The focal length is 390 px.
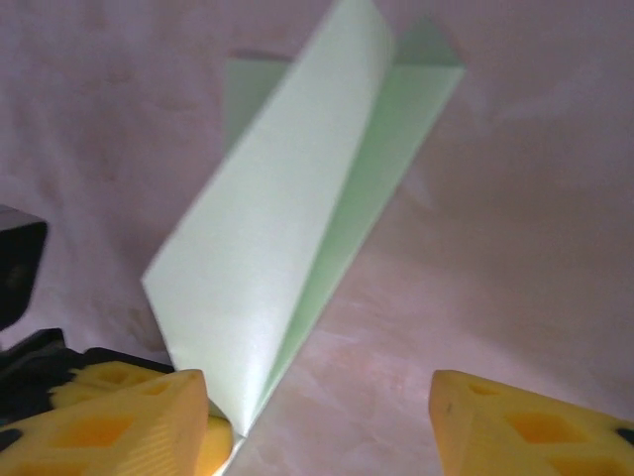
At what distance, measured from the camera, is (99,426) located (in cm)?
7.1

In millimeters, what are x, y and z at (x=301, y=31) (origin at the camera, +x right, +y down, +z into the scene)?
(-5, -65, 119)

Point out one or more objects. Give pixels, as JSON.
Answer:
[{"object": "paper", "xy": [277, 247]}]

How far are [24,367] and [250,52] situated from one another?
144 millimetres

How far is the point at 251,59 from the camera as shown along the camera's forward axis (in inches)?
5.16

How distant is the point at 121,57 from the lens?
0.168 meters

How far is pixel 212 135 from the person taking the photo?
0.480 ft

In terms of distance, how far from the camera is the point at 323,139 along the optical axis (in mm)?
115

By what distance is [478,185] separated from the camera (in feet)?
0.327

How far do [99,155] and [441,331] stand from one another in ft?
0.576

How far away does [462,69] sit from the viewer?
97mm

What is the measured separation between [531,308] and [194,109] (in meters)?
0.132

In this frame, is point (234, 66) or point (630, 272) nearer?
point (630, 272)

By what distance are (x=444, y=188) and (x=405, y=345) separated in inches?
1.91

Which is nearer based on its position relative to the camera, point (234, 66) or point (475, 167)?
point (475, 167)

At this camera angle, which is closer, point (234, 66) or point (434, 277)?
point (434, 277)

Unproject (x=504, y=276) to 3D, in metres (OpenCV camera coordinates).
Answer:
(0.048, 0.009, 0.100)

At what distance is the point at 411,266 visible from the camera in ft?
0.371
